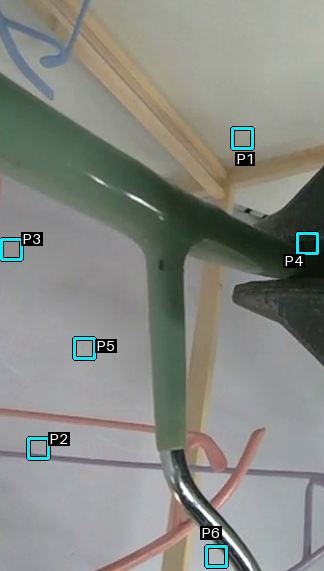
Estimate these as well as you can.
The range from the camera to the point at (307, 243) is 0.093 metres.
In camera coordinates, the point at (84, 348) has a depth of 0.699 metres.
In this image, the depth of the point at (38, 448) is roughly 0.643 metres.
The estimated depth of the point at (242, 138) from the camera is 0.634 metres.
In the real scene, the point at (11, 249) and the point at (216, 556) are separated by 0.450 metres, point to point.
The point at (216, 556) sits 0.692 metres from the camera.
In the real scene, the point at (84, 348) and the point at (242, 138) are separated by 0.315 metres, point to point.
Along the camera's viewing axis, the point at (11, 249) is 0.700 metres out.
